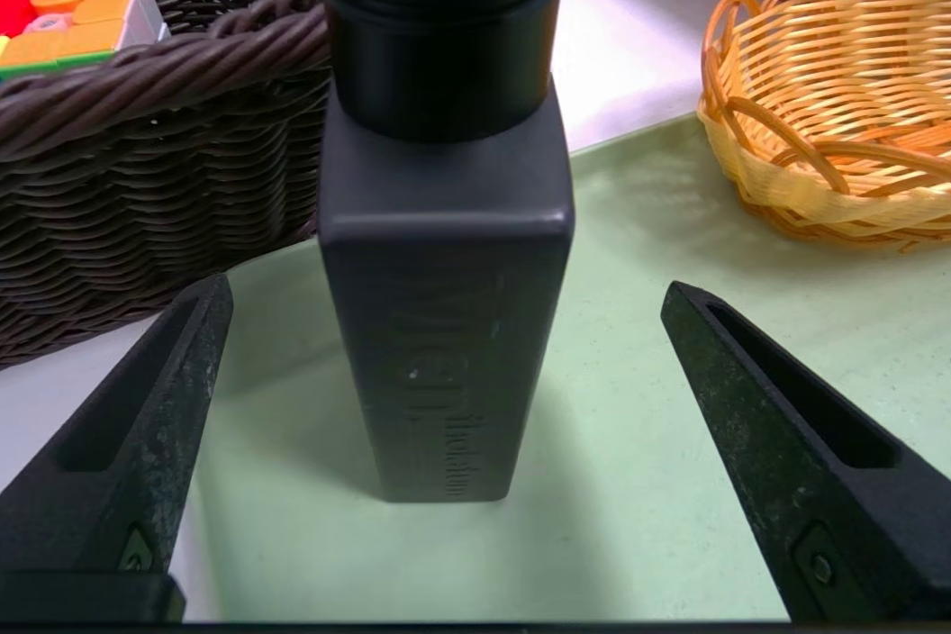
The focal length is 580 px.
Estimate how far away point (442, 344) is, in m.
0.09
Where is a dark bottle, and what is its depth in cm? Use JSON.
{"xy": [447, 327], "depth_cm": 8.5}
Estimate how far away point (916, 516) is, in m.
0.07
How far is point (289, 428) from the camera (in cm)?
17.1
